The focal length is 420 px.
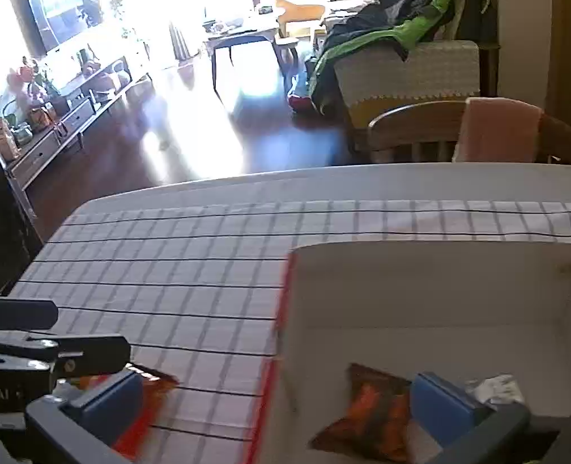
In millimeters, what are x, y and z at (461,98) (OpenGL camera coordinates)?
(834, 652, -1826)

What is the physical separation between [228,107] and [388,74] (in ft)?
5.682

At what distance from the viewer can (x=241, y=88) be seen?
354.6 cm

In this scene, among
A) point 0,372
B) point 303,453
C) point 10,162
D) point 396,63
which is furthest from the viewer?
point 10,162

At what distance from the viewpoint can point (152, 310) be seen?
48.6cm

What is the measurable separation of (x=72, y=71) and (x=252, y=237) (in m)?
3.590

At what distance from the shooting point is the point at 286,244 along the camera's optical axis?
1.764 feet

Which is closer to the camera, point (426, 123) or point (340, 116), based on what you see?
point (426, 123)

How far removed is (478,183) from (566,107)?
6.503 ft

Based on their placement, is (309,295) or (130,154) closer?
(309,295)

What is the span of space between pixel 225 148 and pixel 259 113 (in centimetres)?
51.6

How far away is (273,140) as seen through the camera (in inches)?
102.84

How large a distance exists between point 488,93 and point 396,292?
6.144 ft

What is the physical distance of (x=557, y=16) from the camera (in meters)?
1.585

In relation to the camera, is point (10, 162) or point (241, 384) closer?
point (241, 384)

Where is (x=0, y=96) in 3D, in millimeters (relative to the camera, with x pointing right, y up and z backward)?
(-2092, 1070, -2499)

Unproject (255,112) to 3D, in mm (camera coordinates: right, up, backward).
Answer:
(-218, 893, -3051)

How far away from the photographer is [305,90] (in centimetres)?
272.8

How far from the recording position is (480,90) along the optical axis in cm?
184.5

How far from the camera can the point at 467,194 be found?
1.836 feet

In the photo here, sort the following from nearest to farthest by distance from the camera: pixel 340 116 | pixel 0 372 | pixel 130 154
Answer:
pixel 0 372 → pixel 340 116 → pixel 130 154

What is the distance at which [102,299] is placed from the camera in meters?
0.518

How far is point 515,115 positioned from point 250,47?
3.571 m
